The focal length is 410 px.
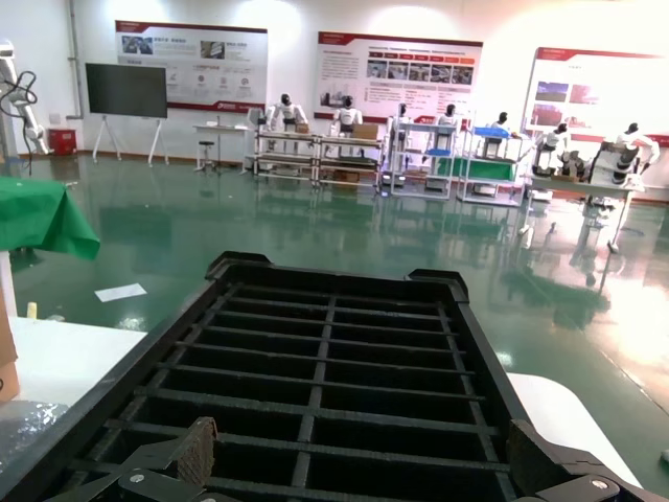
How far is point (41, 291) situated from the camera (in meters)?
2.389

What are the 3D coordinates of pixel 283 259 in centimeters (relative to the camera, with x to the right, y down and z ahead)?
(-41.3, 4.8, 320.8)

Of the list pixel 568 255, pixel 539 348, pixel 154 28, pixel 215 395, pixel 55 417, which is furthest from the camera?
pixel 154 28

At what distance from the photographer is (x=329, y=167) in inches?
239.98

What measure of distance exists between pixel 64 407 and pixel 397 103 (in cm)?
641.5

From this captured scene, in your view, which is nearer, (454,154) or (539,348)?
(539,348)

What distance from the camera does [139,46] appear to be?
6.368 m

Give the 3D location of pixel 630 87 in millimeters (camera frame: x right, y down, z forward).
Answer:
(4127, -2334, 5681)

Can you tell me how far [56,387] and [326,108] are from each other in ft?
20.906

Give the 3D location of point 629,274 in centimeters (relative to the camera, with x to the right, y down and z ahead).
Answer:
(263.5, 18.7, 364.4)

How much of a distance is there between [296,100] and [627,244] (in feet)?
16.117

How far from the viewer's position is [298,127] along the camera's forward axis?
617.5 cm

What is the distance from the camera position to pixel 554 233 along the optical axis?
4820 mm

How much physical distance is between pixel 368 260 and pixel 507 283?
1110 mm

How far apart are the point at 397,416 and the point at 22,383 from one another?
0.494 m

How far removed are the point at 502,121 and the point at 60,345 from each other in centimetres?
630.6

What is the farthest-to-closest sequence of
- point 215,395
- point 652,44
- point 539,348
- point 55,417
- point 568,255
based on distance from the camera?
point 652,44 > point 568,255 > point 539,348 > point 55,417 > point 215,395

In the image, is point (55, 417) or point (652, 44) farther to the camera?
point (652, 44)

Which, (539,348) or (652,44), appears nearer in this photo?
(539,348)

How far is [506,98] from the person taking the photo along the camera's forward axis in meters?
6.020

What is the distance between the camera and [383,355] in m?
0.431

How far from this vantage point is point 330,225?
4.339 meters

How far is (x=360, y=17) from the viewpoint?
6029mm
